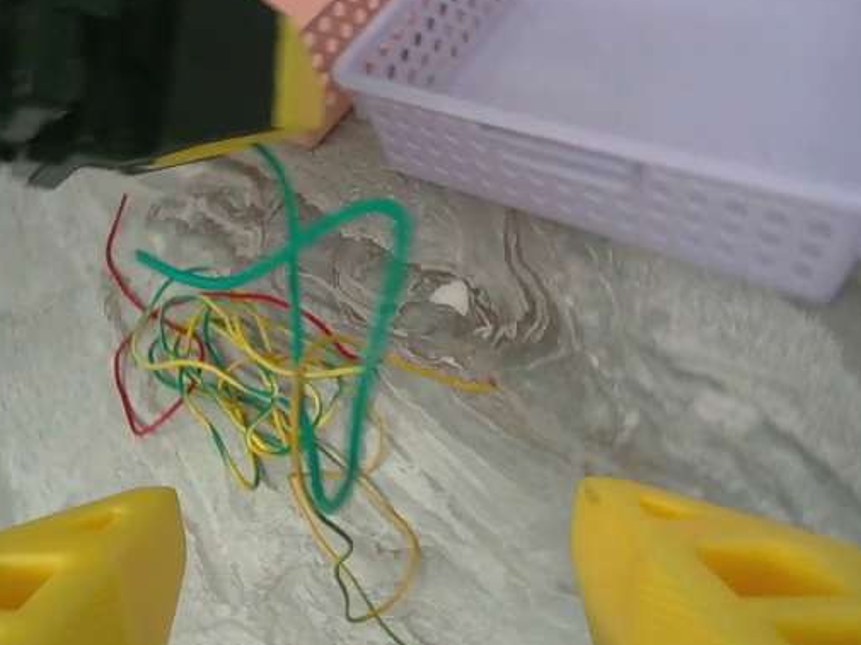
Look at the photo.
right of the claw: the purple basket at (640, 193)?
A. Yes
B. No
A. Yes
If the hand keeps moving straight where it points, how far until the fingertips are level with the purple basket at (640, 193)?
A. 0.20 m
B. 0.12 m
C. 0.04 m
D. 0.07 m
A. 0.20 m
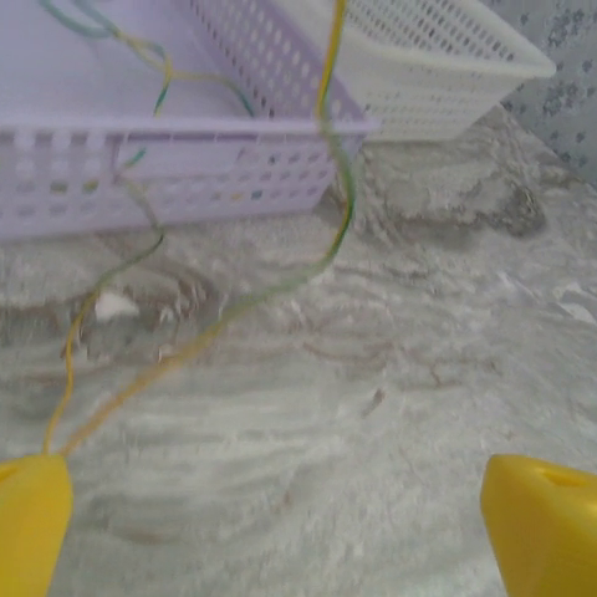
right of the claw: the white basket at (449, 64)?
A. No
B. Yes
B. Yes
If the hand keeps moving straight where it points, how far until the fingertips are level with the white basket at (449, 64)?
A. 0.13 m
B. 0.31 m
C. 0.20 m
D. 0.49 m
B. 0.31 m
